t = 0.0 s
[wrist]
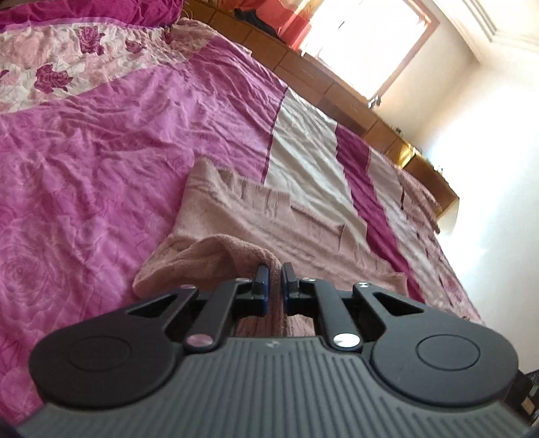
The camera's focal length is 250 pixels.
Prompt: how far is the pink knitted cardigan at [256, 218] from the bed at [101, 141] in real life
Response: About 25.7 cm

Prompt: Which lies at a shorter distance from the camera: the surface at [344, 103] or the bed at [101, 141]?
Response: The bed at [101, 141]

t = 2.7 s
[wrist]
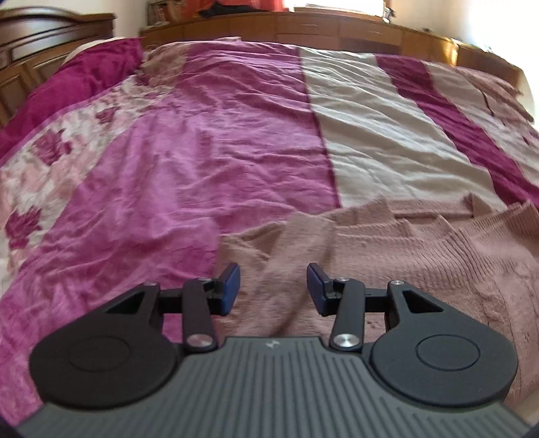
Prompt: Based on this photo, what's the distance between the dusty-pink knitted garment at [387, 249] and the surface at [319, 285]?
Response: About 14.4 cm

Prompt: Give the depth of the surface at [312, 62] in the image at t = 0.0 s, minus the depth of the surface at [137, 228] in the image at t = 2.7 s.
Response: 176.5 cm

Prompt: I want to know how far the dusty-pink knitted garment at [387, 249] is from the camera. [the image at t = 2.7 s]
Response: About 22.0 cm

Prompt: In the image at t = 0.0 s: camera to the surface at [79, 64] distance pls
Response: About 35.3 cm

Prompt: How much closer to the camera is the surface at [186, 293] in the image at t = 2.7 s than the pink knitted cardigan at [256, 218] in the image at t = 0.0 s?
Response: 27.3 cm

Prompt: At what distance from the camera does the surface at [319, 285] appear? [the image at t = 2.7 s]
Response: About 10.7 cm

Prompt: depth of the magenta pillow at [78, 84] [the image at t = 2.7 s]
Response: About 51.8 cm

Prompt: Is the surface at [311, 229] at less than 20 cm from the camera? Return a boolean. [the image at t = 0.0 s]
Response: False

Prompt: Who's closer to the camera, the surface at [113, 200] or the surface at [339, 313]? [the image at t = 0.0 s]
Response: The surface at [339, 313]

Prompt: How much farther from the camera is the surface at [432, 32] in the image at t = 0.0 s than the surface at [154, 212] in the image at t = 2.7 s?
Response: 171.4 cm

